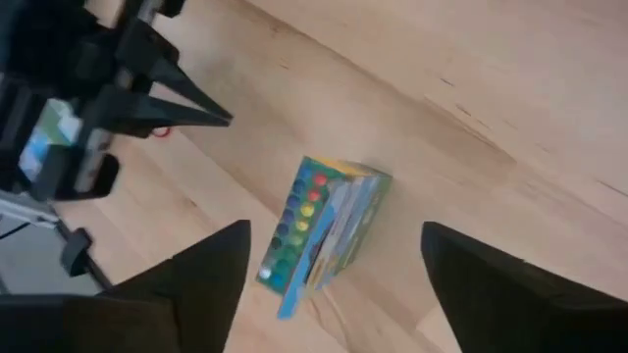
What's the distance between the surface at x=106, y=222 and the surface at x=268, y=328? Answer: That's roughly 23.1 centimeters.
How distant is the surface at x=106, y=329 from the surface at x=506, y=170? Answer: Straight line: 22.5 centimeters.
What's the range from the camera to the surface at x=268, y=328? Answer: Roughly 27.7 centimeters from the viewpoint.
Camera distance of the surface at x=533, y=138? Answer: About 19.8 centimeters from the camera.
Which would the camera see as farther away: the surface at x=281, y=57 or the surface at x=346, y=252? Answer: Farther: the surface at x=281, y=57
Compare the depth of the surface at x=506, y=170 and the surface at x=106, y=329; which is closer to the camera? Answer: The surface at x=106, y=329 is closer to the camera.
